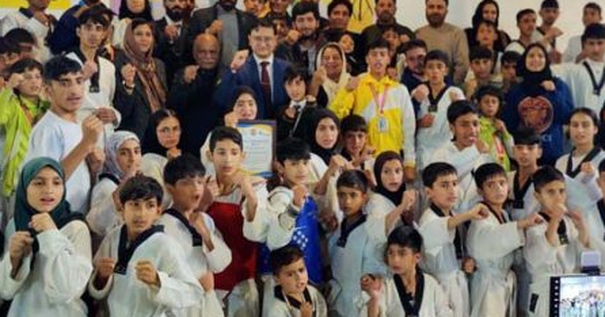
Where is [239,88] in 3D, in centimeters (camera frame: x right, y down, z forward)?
(-37, -41, 464)

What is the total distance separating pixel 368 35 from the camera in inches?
257

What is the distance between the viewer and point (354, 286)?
4.16m

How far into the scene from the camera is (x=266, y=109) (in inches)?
198

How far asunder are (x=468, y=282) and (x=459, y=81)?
8.07 ft

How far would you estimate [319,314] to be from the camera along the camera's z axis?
392 centimetres

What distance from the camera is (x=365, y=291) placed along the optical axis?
3910mm

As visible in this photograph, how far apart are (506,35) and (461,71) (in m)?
1.01

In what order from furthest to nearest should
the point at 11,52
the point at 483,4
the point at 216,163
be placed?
the point at 483,4 > the point at 11,52 > the point at 216,163

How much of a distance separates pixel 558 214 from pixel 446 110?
1368mm

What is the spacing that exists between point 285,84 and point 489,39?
244 centimetres

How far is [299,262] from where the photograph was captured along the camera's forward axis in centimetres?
380

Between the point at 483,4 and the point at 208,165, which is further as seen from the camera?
the point at 483,4

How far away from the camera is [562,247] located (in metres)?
4.11

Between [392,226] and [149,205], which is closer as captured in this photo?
[149,205]

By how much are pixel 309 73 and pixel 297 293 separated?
2.01 m

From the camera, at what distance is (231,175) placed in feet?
13.3

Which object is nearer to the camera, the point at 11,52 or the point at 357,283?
the point at 357,283

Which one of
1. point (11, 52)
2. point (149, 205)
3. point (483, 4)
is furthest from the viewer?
point (483, 4)

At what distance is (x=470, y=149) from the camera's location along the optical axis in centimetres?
471

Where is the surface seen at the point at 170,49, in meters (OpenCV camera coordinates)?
(-0.94, -0.78, 5.71)

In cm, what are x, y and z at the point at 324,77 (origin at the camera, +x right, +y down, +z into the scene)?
(15, -54, 528)

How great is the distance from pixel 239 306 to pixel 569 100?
2.99 metres
